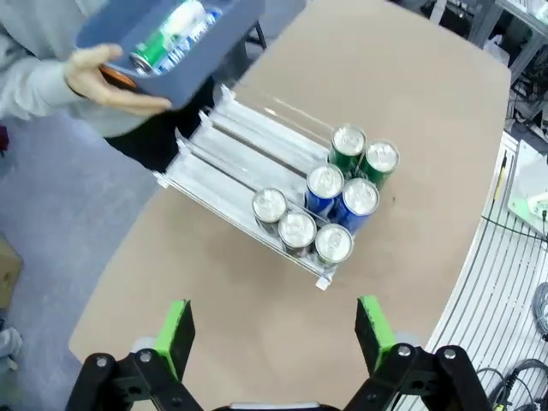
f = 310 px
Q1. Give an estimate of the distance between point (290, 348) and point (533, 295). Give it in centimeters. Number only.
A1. 67.0

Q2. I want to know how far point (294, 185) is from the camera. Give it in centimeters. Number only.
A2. 57.0

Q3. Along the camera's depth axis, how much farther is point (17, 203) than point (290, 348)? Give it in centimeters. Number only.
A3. 112.4

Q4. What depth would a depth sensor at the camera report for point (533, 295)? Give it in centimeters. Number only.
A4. 58.6

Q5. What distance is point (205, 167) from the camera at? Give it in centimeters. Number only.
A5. 59.1

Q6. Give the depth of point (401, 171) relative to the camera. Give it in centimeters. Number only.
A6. 56.9

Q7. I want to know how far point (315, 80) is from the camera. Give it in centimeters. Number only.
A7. 63.7

